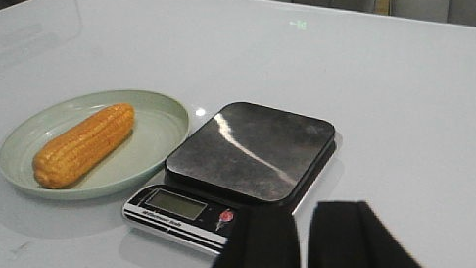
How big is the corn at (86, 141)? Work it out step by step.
Actual size ~ 12.9 cm
Edges: (37, 181), (131, 106)
Apparent size = sqrt((131 - 37)**2 + (181 - 106)**2) = 120 px
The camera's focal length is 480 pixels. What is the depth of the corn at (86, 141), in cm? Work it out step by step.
Depth = focal length * actual size / apparent size = 480 * 12.9 / 120 = 51.6 cm
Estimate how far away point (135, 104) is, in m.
0.610
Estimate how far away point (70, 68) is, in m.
0.745
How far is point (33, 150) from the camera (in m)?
0.538
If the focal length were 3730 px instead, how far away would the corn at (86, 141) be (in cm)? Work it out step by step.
Depth = focal length * actual size / apparent size = 3730 * 12.9 / 120 = 401.0 cm
